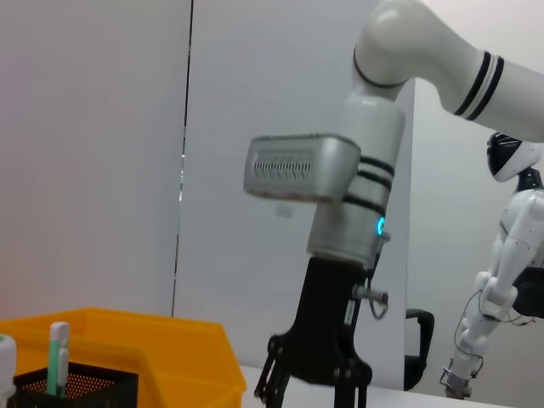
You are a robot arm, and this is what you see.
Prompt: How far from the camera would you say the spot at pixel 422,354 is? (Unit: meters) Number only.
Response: 2.012

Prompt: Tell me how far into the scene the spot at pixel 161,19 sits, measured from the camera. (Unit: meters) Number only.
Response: 0.855

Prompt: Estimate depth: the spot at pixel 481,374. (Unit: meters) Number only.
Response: 2.367

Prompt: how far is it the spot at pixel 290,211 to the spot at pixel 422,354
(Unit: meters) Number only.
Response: 1.413

